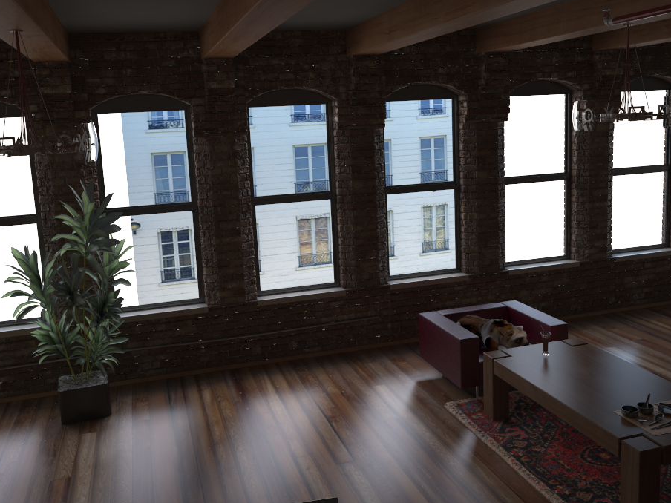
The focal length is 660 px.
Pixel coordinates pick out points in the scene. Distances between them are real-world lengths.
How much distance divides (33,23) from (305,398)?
12.6 feet

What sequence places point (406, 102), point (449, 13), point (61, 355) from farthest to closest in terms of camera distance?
point (406, 102), point (61, 355), point (449, 13)

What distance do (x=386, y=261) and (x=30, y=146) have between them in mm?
4315

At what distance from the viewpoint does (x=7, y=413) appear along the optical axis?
6.00 metres

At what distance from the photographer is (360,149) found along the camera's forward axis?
6.86m

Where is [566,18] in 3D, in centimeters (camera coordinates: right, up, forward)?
(196, 198, 554)

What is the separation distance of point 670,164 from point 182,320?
6215 millimetres

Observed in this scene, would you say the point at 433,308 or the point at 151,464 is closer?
the point at 151,464

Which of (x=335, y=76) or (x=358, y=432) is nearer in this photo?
(x=358, y=432)

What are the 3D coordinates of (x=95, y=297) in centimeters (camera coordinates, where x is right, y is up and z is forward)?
(-232, -44, 635)

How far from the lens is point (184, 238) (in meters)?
6.66

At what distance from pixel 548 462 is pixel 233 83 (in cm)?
419

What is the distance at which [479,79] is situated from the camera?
7.02m

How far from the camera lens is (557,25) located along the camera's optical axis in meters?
5.66

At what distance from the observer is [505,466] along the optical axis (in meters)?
4.79

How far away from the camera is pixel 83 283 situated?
18.6 feet

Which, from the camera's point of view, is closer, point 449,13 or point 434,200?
point 449,13

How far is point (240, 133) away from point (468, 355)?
9.94 ft

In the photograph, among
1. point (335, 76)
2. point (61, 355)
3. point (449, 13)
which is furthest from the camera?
point (335, 76)

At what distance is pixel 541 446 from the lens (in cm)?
500

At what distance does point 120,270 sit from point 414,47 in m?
3.77

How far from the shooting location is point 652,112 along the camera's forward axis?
4.86 m

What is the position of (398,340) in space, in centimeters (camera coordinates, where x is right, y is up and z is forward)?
(70, -98, 739)
